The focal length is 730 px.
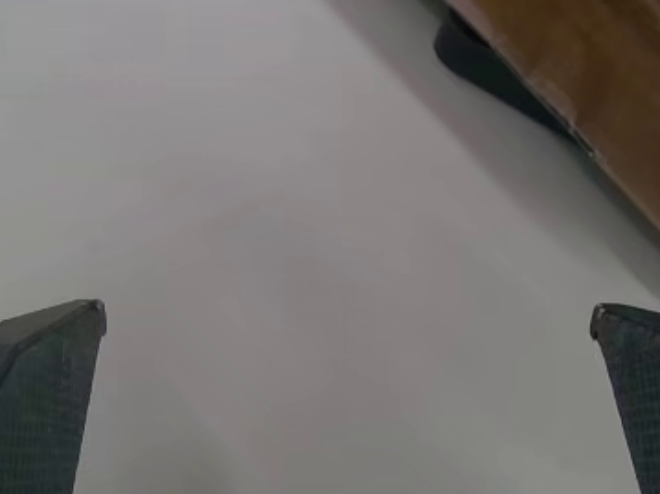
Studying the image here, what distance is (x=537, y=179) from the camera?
24.7 cm

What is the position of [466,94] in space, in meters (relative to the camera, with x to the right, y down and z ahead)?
(0.048, -0.054, 0.262)

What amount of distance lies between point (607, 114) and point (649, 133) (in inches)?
0.53

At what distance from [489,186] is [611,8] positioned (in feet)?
0.210

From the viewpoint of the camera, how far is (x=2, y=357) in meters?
0.071

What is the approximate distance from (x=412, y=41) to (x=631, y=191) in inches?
3.74

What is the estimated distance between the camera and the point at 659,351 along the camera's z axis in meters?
0.089

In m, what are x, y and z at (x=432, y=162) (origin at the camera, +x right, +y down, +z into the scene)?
(0.033, -0.027, 0.236)

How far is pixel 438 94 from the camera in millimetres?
257

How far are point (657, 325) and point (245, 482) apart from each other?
0.085 m

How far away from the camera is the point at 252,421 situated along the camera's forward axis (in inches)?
6.00

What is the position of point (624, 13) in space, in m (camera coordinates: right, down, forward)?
(0.088, -0.070, 0.225)

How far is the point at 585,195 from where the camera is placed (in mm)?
248

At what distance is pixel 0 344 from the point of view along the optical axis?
0.241 ft

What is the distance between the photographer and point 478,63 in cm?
25.3

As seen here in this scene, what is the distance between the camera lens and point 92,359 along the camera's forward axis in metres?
0.097
